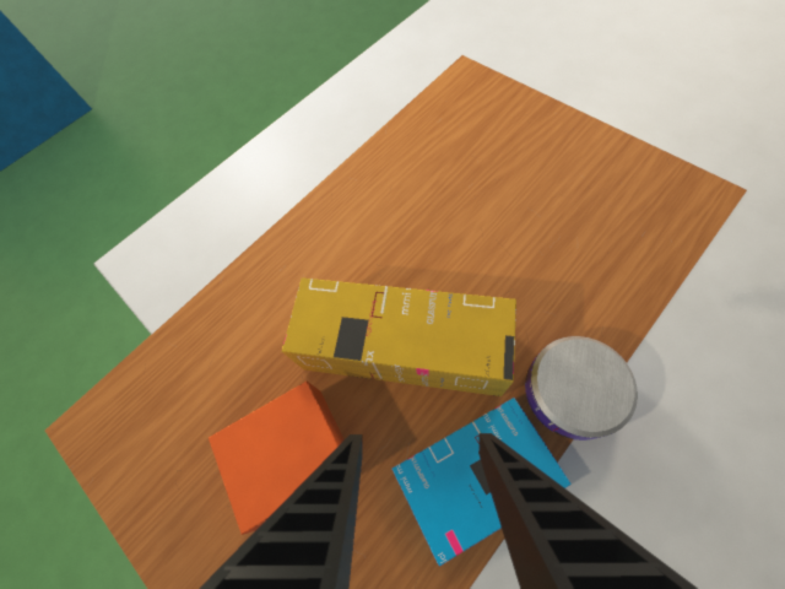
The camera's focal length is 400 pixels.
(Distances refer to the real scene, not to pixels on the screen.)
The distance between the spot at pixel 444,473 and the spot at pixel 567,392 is 12.2 cm.
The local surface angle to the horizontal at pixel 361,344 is 0 deg.
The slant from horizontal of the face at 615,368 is 0 deg.
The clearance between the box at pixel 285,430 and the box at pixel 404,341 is 1.8 cm.
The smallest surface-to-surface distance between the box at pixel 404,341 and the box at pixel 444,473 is 0.7 cm.
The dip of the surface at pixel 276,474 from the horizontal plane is 0 deg.
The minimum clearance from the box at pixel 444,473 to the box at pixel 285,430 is 3.1 cm.
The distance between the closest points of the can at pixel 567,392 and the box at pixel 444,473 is 1.0 cm.
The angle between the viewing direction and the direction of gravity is 25 deg.
